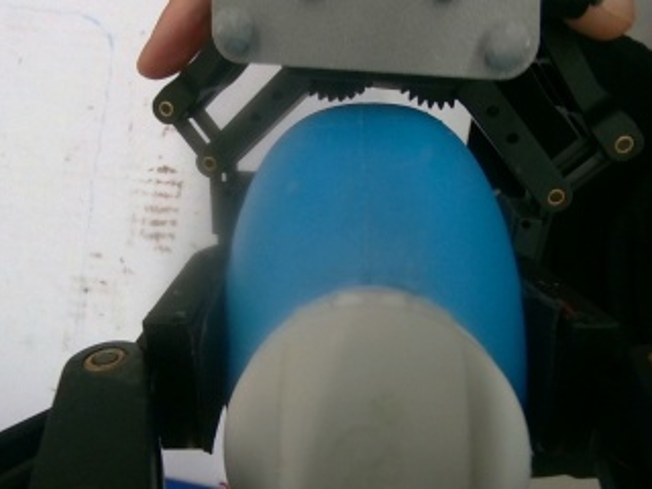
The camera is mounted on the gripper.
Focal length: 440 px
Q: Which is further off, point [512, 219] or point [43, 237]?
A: Point [43, 237].
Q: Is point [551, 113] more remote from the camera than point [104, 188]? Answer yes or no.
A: No.
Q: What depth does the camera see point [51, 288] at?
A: 14.7 inches.
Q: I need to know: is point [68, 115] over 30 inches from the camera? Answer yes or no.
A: No.
